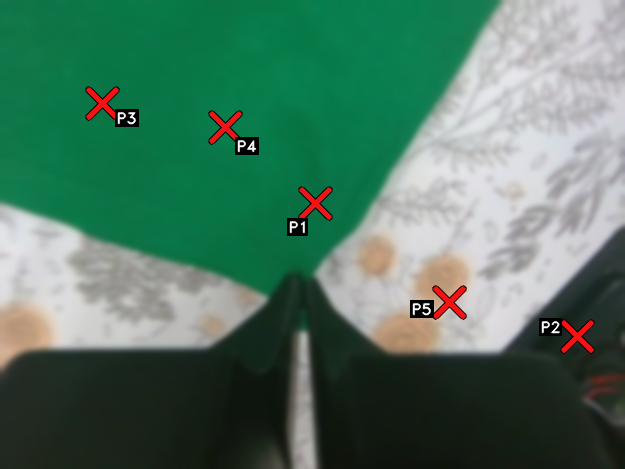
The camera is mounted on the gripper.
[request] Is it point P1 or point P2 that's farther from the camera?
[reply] point P2
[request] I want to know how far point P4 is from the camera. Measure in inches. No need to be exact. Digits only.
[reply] 7
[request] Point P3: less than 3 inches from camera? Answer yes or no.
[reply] no
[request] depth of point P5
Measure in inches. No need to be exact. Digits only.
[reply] 8
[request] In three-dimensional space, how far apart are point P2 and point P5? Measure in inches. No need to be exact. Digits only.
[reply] 3
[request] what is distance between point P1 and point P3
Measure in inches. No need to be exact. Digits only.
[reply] 4
